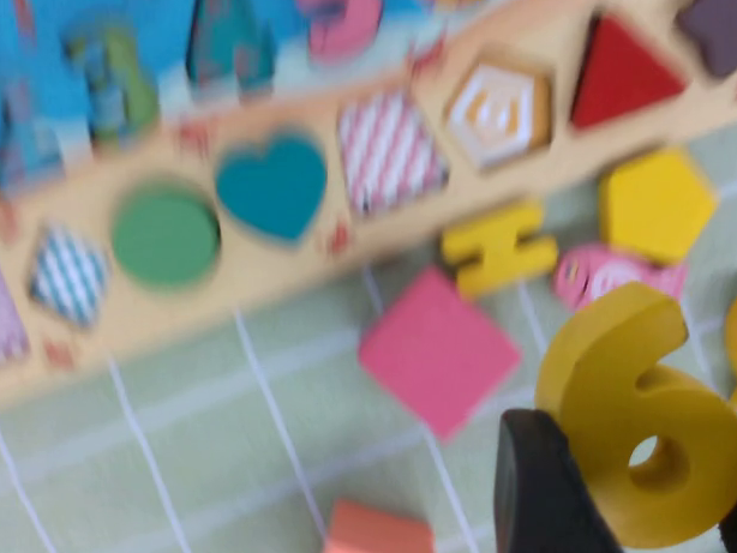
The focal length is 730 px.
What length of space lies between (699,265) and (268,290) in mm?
153

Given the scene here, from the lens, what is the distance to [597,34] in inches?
9.77

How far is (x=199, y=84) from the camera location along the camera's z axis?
26.0cm

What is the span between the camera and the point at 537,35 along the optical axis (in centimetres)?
25.6

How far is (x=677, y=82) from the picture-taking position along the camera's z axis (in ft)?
0.82

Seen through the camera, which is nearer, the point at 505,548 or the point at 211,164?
the point at 505,548

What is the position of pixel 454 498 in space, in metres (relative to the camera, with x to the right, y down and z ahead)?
(0.031, 0.081, 0.266)

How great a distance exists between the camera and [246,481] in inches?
10.60

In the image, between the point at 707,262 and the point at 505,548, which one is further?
the point at 707,262

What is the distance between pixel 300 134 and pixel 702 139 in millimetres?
141

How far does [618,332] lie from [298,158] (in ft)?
0.54

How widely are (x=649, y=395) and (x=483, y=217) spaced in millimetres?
152

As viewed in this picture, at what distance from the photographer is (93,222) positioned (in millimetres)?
265

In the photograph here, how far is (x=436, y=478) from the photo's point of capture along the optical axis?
0.27m

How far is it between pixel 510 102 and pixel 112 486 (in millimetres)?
201

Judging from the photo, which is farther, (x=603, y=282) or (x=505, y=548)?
(x=603, y=282)

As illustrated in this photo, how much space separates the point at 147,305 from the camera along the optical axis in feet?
0.87

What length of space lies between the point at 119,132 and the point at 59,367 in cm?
8.9

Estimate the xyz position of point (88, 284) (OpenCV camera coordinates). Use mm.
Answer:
(-102, 3, 267)

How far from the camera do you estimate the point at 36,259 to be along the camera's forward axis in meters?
0.27

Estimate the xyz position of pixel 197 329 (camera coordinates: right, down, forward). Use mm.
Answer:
(-62, 19, 267)
